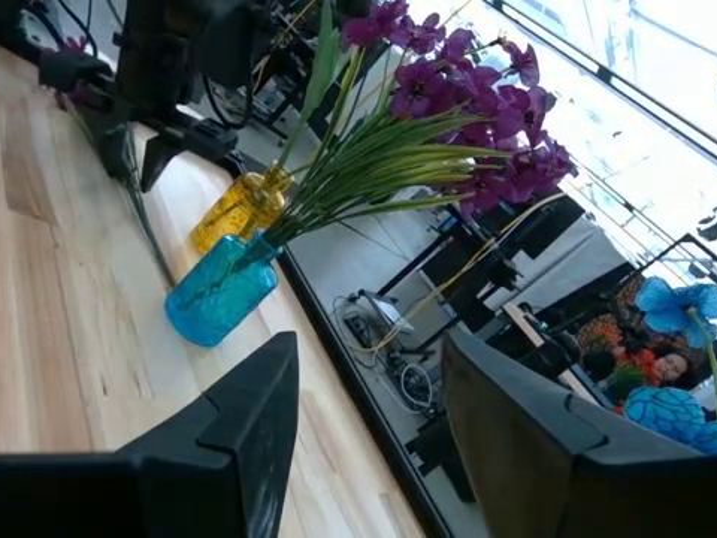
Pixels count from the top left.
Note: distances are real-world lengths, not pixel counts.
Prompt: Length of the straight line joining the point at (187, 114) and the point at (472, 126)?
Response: 28.9cm.

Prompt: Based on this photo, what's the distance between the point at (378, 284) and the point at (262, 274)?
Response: 374.8cm.

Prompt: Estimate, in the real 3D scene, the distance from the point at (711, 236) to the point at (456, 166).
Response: 388.5cm.

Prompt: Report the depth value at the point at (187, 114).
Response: 45.3cm.

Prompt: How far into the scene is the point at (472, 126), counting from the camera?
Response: 29.3cm.

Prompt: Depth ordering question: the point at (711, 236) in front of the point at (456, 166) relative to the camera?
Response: No.

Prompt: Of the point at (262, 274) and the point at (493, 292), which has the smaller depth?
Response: The point at (262, 274).

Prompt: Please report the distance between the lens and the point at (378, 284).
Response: 414.6cm.

